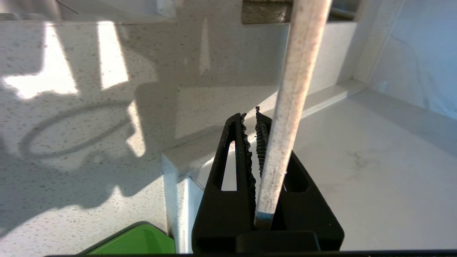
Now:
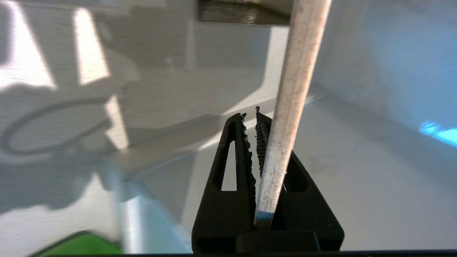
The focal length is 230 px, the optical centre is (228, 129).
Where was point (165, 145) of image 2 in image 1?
[212, 143]
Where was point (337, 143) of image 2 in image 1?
[378, 138]
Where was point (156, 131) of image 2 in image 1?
[204, 130]
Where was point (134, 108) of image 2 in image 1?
[186, 109]
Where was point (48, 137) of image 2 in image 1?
[118, 137]
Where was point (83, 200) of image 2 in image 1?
[142, 193]
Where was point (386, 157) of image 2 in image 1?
[432, 151]
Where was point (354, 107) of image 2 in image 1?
[393, 101]
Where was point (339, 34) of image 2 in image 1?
[375, 26]
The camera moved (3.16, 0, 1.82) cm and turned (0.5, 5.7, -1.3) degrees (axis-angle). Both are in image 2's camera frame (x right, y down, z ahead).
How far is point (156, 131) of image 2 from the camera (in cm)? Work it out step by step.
Match in image 1: (204, 130)
Lens distortion: small
Without the rotation = (204, 130) rotated by (-0.5, -5.7, 1.3) degrees = (181, 131)
Parallax in x = 181 - 156 = 25 px
Pixels from centre = 181 - 228 = -47 px
Depth = (focal length · move right - pixels from centre · move ahead) / parallax = (230 · 3.16 - (-47) · 1.82) / 25 = (726.8 - (-85.54)) / 25 = 812.34 / 25 = 32.5 cm
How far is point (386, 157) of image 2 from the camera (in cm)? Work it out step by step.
Match in image 1: (432, 151)
Lens distortion: small
Without the rotation = (432, 151) rotated by (-0.5, -5.7, 1.3) degrees = (394, 155)
Parallax in x = 394 - 386 = 8 px, too small to triangulate
Estimated depth ≈ 44.5 cm
